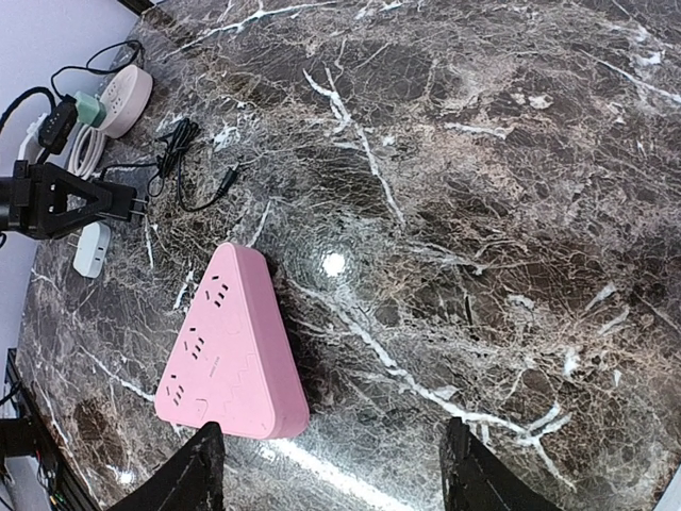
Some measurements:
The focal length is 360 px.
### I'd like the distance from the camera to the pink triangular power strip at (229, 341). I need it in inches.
~8.6 inches

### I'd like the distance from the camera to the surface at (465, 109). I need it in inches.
~8.7 inches

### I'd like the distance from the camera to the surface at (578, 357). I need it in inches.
~6.5 inches

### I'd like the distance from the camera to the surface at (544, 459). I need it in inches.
~6.3 inches

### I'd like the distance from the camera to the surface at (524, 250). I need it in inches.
~7.5 inches

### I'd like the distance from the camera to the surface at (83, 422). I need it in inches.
~13.6 inches

